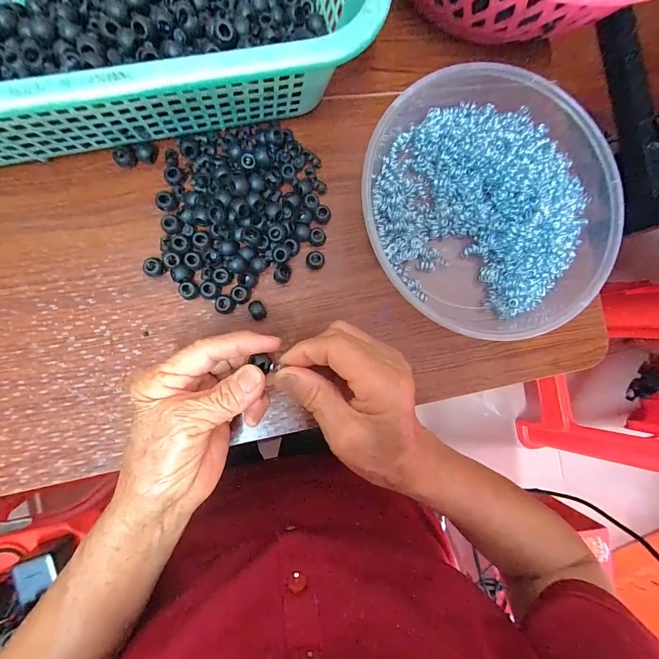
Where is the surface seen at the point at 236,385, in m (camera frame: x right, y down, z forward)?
(-0.057, 0.034, 0.202)

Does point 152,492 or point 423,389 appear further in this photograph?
point 423,389

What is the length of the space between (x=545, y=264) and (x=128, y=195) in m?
0.360

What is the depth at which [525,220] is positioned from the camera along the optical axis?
27.9cm

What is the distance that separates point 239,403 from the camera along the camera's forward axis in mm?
200

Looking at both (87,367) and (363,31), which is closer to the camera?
(363,31)

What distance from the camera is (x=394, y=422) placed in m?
0.178

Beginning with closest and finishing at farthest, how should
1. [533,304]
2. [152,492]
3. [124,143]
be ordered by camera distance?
[152,492]
[124,143]
[533,304]

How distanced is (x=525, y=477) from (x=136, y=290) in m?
1.017

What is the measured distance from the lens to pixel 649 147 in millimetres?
392

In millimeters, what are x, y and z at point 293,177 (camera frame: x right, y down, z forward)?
(-31, -130, 284)

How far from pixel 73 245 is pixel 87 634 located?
26.9cm

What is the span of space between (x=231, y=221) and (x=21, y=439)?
0.763 ft

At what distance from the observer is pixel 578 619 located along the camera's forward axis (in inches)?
8.22

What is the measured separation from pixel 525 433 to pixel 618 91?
0.771m

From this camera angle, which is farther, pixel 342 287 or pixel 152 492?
pixel 342 287

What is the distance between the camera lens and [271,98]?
0.247 m

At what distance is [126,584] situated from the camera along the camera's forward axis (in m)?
0.207

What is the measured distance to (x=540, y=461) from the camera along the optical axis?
888 mm

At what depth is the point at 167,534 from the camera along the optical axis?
0.677ft

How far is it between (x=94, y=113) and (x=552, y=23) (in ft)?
1.139

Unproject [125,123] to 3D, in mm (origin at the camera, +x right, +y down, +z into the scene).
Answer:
(-146, -147, 237)

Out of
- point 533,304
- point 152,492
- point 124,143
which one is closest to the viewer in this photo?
point 152,492
